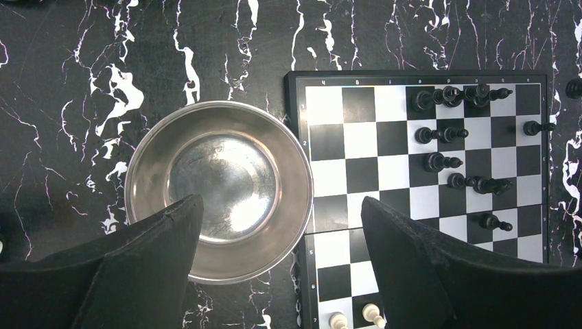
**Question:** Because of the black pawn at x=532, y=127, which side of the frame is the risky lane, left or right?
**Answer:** right

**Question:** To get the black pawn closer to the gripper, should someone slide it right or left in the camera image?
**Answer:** left

